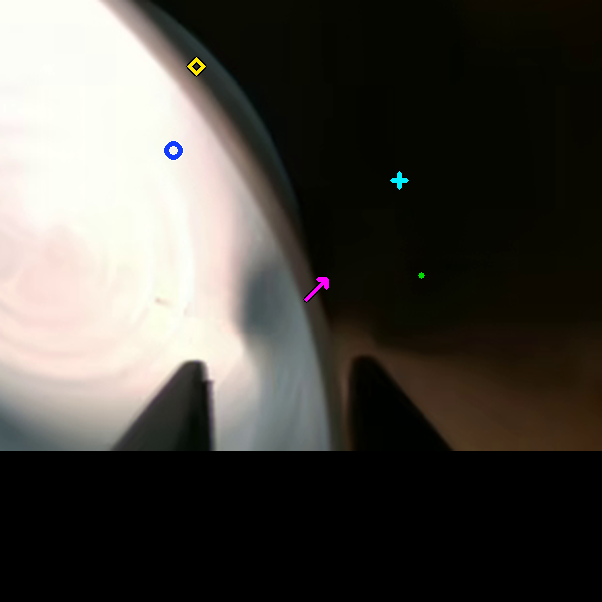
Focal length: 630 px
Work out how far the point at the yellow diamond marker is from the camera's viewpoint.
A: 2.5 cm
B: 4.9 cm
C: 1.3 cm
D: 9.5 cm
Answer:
D: 9.5 cm
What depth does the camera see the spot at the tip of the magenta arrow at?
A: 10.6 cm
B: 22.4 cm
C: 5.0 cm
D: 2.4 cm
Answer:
A: 10.6 cm
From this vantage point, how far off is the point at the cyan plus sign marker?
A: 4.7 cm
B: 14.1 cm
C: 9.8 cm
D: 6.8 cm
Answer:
C: 9.8 cm
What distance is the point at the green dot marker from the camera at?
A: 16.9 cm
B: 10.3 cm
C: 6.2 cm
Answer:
B: 10.3 cm
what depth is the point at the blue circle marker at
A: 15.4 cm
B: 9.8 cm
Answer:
B: 9.8 cm
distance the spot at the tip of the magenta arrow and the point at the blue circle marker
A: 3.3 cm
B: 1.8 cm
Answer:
A: 3.3 cm
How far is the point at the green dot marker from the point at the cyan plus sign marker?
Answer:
1.6 cm.
